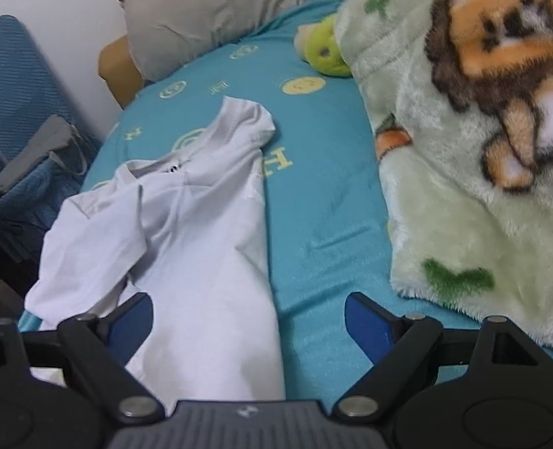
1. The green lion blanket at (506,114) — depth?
approx. 201 mm
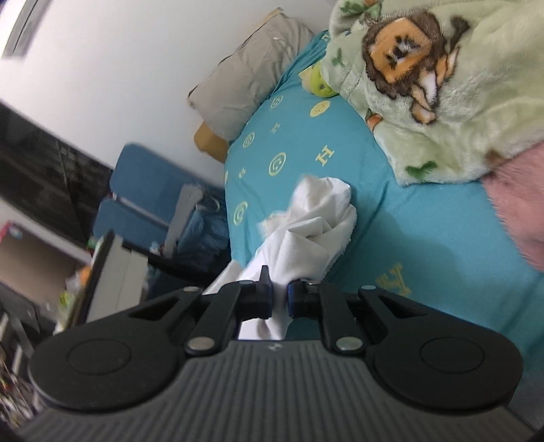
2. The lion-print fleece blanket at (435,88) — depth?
approx. 237 mm
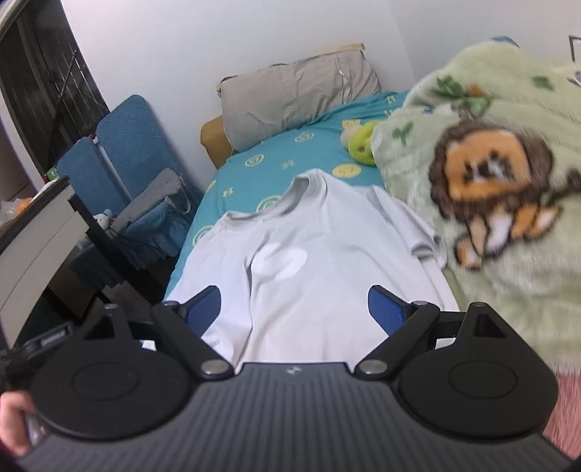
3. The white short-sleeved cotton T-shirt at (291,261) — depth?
approx. 423 mm
